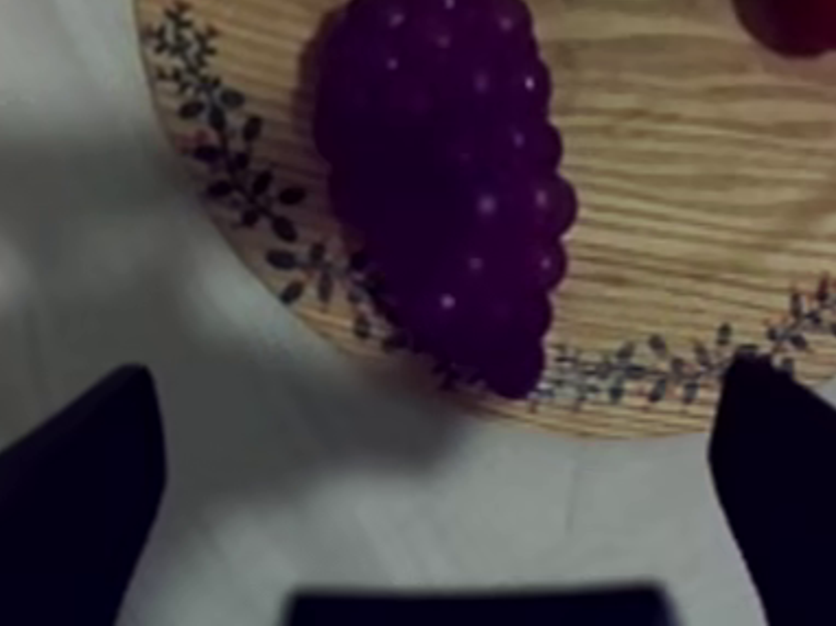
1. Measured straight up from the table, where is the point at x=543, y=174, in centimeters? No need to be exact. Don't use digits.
five centimetres
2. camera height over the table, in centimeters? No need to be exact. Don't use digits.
twenty-seven centimetres
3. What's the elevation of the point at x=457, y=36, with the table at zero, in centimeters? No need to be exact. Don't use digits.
five centimetres
